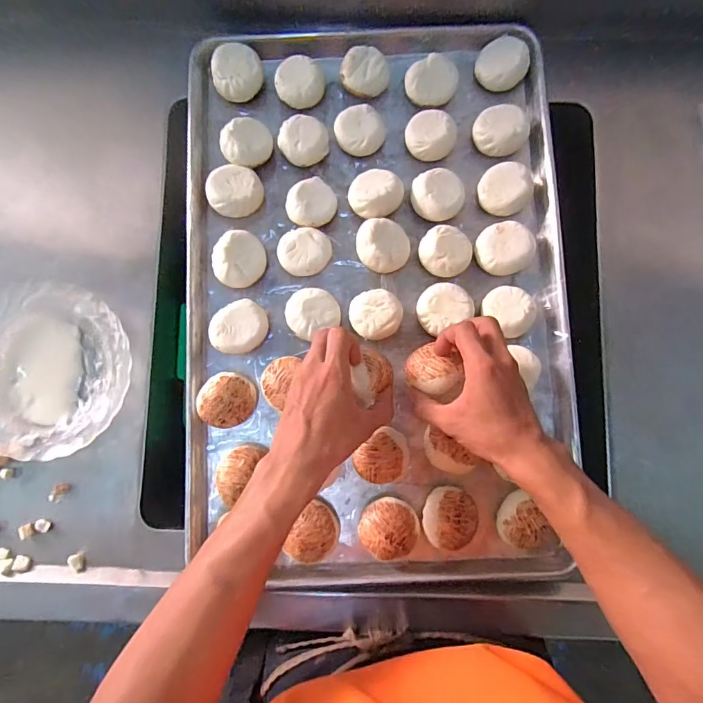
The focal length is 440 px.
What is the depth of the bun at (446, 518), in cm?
44.9
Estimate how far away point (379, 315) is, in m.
0.456
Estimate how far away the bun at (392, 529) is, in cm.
44.9
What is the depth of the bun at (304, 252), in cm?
48.0
